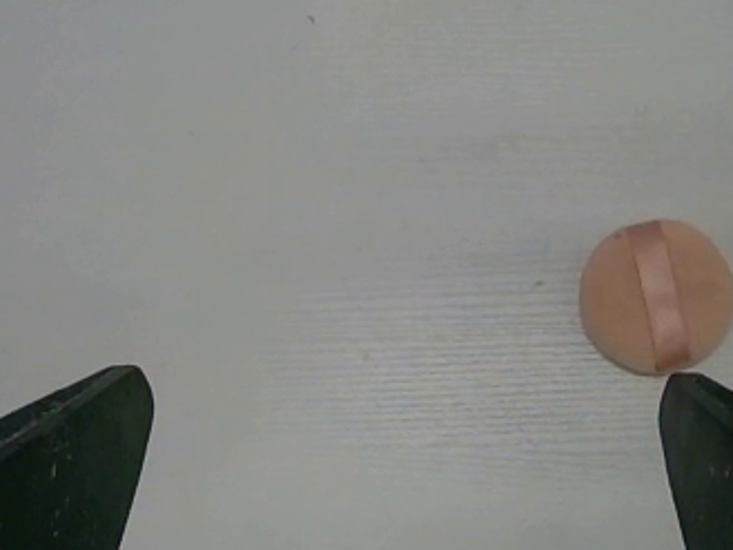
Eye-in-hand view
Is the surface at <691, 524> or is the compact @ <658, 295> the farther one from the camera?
compact @ <658, 295>
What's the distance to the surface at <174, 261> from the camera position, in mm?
376
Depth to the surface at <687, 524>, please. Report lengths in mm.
132
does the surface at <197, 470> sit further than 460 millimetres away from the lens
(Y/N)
N.
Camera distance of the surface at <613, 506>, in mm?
314
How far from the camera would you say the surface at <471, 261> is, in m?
0.348
